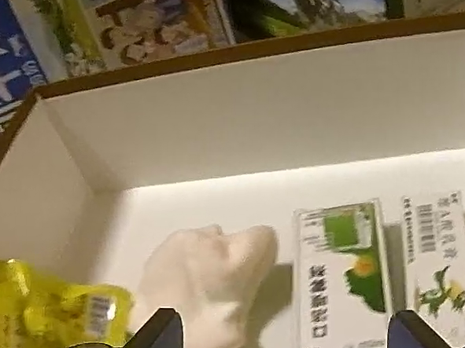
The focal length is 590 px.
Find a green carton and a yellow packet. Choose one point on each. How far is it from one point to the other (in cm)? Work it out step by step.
Green carton: at (341, 275), depth ≈ 34.1 cm
Yellow packet: at (42, 314), depth ≈ 34.0 cm
Difference in the image plane ≈ 18.6 cm
Depth difference = 34.1 − 34.0 = 0.1 cm
Distance = √(difference in the image plane² + depth difference²) = √(18.6² + 0.1²) = 18.6 cm
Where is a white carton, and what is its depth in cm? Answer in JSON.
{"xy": [440, 259], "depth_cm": 33.9}
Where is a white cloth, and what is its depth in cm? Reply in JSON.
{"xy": [212, 279], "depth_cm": 34.3}
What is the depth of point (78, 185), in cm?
47.0
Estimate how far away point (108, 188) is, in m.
0.490
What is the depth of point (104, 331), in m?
0.363
